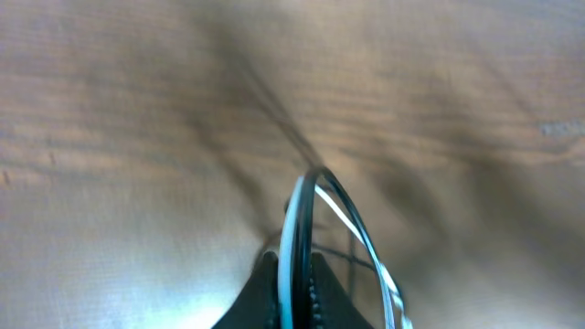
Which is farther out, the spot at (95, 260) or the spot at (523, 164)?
The spot at (523, 164) lies farther out.
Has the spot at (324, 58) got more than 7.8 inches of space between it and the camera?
Yes
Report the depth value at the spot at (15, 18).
Estimated at 8.0 inches.
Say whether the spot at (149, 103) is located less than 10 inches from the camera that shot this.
Yes
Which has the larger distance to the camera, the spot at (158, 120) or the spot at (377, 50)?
I'd go with the spot at (377, 50).
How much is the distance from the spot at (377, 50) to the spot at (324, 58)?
About 2.3 inches apart.
